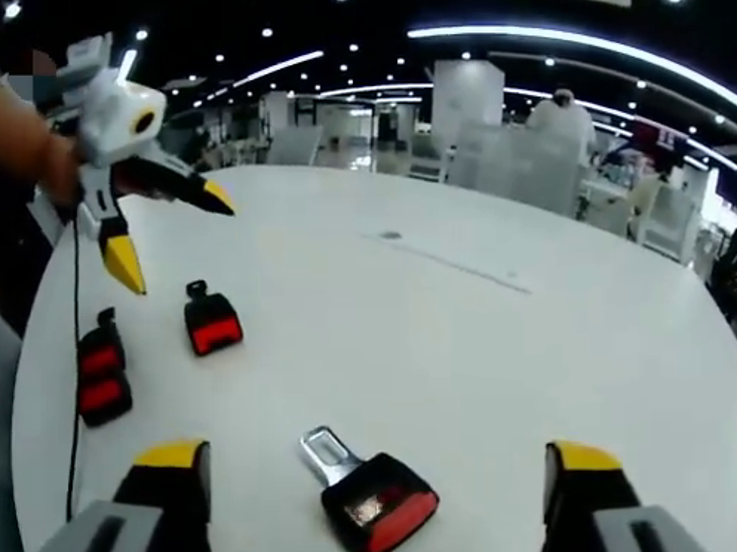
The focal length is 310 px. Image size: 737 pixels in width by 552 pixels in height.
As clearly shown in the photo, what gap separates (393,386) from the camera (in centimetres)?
22.9

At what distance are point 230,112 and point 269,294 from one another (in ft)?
22.429

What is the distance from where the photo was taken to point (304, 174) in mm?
1199

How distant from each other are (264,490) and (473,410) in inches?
6.13

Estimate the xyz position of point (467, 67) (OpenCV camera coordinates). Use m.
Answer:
(1.681, -3.616, 4.297)

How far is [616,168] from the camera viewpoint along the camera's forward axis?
3373mm

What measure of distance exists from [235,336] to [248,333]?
21 mm

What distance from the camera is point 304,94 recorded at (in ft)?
19.923

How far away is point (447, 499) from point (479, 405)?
8.3 cm

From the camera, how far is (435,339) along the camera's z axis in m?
0.285

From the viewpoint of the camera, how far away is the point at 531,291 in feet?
1.237

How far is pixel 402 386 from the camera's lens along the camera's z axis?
22.9cm

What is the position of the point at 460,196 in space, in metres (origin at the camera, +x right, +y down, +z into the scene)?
(0.272, -0.240, 0.885)

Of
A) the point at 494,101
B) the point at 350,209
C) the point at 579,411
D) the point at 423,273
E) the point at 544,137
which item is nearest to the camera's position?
the point at 579,411

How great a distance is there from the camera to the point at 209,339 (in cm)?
24.8

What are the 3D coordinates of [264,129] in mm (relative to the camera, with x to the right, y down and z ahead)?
(-2019, -2946, 5498)

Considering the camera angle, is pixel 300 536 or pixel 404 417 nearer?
pixel 300 536

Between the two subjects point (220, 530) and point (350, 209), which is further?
point (350, 209)

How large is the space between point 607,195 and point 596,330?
2.698 m

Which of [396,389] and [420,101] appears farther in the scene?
[420,101]

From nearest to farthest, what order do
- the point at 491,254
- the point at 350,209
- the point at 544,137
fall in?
the point at 491,254, the point at 350,209, the point at 544,137

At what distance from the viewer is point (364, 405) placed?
21.1cm

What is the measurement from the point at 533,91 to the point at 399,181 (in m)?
5.889
